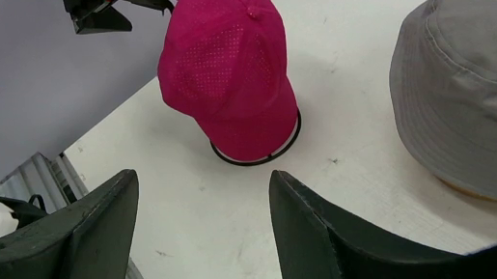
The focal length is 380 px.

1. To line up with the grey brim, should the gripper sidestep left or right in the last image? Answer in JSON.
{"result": "right"}
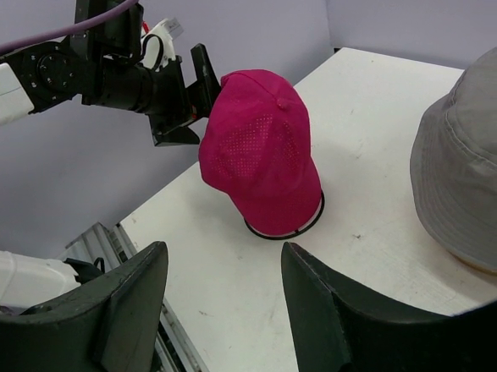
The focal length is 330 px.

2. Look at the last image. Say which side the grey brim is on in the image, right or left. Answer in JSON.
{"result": "right"}
